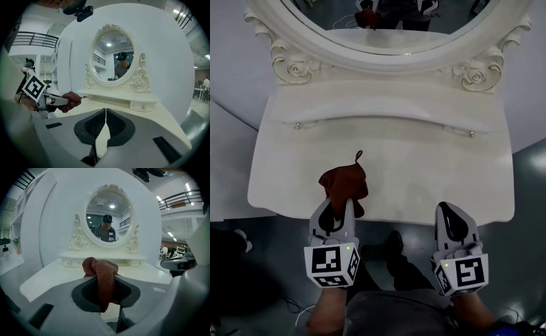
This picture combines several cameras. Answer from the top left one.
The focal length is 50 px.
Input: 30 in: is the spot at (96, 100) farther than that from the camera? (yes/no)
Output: no
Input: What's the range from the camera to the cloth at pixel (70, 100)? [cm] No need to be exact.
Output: 20
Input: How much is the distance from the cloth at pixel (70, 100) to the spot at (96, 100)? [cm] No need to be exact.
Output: 31
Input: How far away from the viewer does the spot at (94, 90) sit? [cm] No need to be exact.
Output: 52
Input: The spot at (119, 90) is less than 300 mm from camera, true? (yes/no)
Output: no
